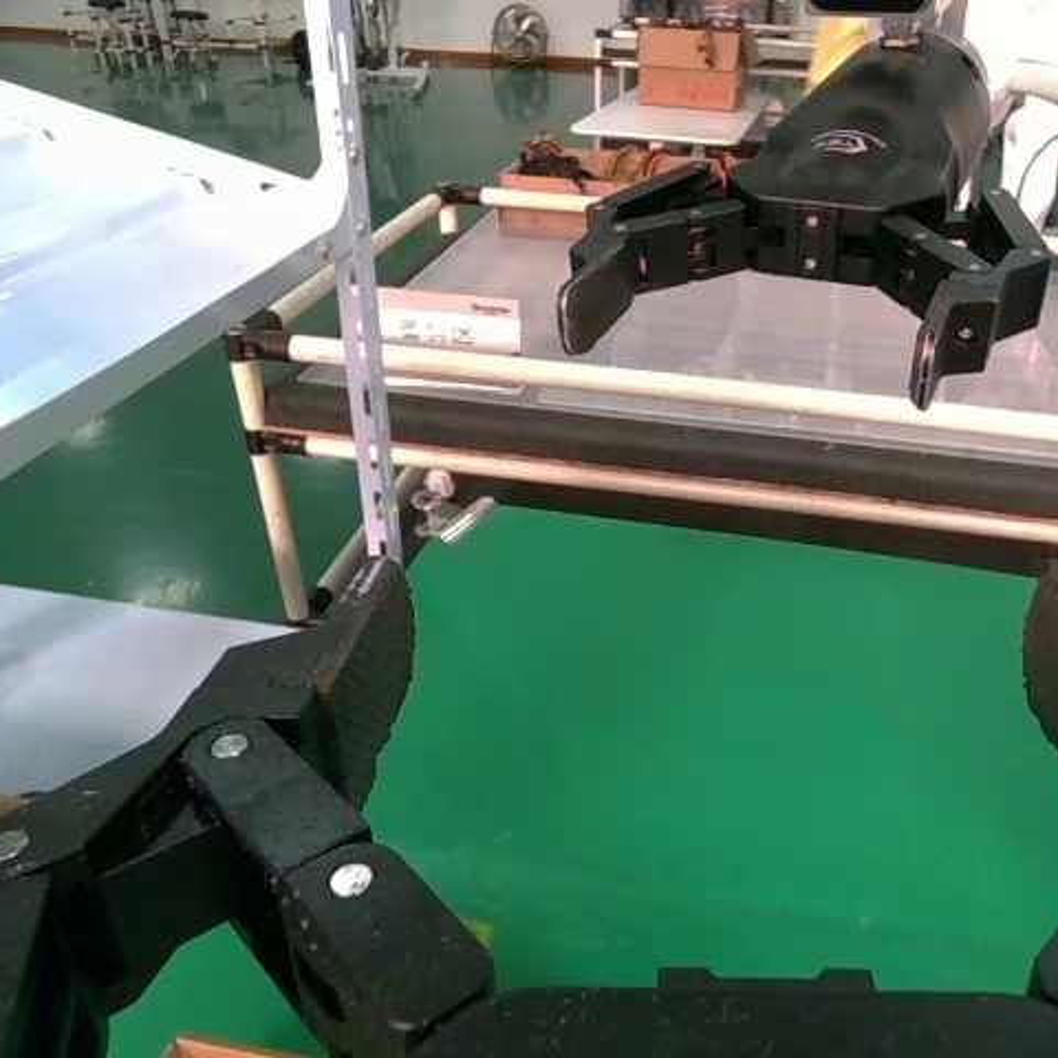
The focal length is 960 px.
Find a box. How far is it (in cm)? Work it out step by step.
Position in the image: (699, 60)
Endpoints: (641, 65), (744, 71)
Apparent span = √((744 - 641)² + (71 - 65)²) = 103 px
Real span ≈ 32.6 cm
Distance = focal length × real span / apparent span = 960 × 32.6 / 103 = 303.8 cm
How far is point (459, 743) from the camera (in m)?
0.62
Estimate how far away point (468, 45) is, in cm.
501.7
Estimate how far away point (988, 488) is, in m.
0.99
